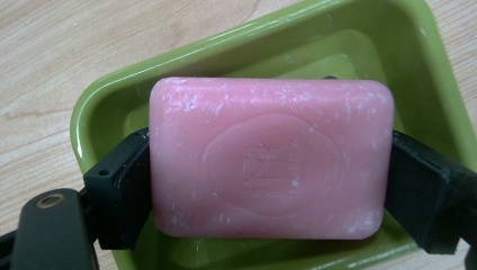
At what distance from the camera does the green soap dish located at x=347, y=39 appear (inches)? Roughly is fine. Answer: It's about 4 in away.
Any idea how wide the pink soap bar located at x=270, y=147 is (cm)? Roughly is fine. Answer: Around 5 cm across.
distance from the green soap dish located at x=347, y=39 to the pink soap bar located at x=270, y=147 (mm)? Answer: Just about 60 mm.
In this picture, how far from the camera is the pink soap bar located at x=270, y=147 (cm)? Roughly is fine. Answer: Its depth is about 7 cm.
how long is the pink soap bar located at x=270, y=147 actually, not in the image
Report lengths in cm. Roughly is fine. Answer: I'd guess 7 cm.
